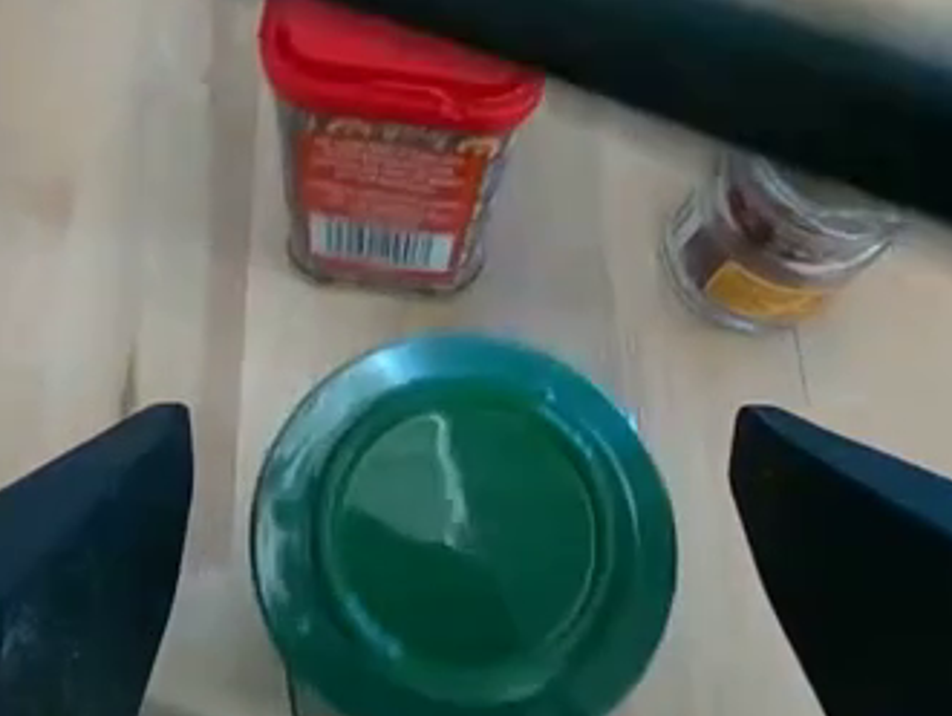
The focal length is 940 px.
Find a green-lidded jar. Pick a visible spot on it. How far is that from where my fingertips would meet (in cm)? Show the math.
Where the fingertips would meet: at (470, 445), depth ~ 10.9 cm
Green-lidded jar: at (465, 541), depth ~ 9.6 cm
Forward = object depth - fingertip depth = 9.6 - 10.9 = -1.3 cm
Right of the fingertips ~ -0.2 cm
Down from the fingertips ~ 0.8 cm
Straight-line distance = sqrt(forward**2 + right**2 + down**2) = sqrt((-1.3)**2 + (-0.2)**2 + 0.8**2) = 1.5 cm
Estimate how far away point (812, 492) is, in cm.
8.9
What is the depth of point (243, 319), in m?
0.219
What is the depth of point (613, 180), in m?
0.237
